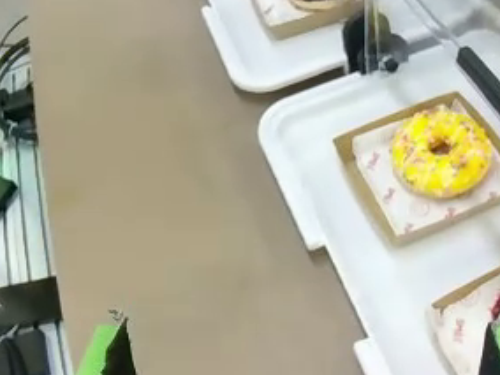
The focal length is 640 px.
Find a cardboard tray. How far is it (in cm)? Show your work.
Position in the image: (344, 145)
Edges: (358, 197), (498, 135)
Apparent size = sqrt((498 - 358)^2 + (197 - 135)^2) = 153 px
True size: about 14.8 cm
Depth = focal length * true size / apparent size = 640 * 14.8 / 153 = 61.9 cm
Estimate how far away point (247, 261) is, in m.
0.588
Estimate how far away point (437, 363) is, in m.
0.487
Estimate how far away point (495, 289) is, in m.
0.505
